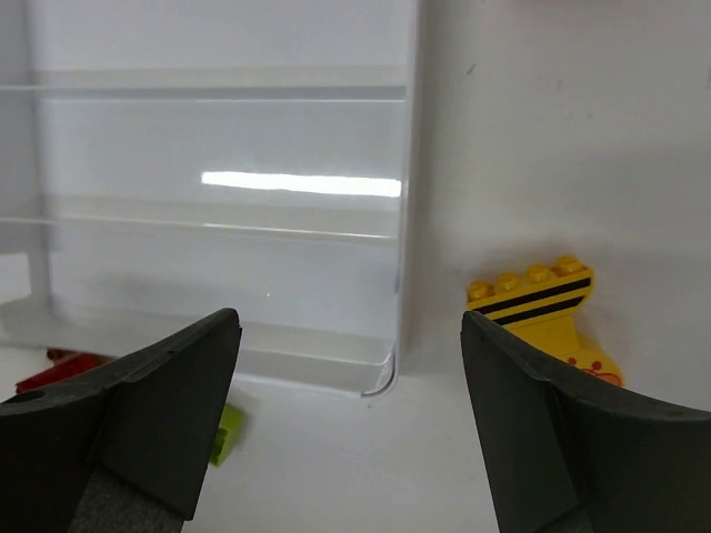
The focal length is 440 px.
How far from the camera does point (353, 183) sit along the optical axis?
255 millimetres

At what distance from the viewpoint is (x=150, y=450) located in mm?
90

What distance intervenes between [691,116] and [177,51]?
289 millimetres

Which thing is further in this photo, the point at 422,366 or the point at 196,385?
the point at 422,366

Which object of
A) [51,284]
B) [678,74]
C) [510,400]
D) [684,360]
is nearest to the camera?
[510,400]

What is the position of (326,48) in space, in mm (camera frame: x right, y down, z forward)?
(-22, -122, 246)

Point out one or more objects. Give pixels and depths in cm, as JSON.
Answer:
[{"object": "yellow brick", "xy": [539, 300], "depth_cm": 21.8}]

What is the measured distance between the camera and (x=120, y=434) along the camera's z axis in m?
0.079

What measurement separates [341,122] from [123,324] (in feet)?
0.683

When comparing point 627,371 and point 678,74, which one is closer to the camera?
point 678,74

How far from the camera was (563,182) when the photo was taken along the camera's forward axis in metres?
0.234

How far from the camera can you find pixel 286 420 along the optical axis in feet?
0.967

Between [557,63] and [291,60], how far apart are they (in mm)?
146

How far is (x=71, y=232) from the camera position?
0.996ft

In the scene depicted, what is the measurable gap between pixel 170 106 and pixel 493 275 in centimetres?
22.4

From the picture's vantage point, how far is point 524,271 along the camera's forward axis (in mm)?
242

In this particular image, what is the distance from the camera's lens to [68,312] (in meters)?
0.315

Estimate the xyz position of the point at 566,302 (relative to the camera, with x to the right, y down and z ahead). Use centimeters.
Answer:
(9.9, 1.9, 21.5)
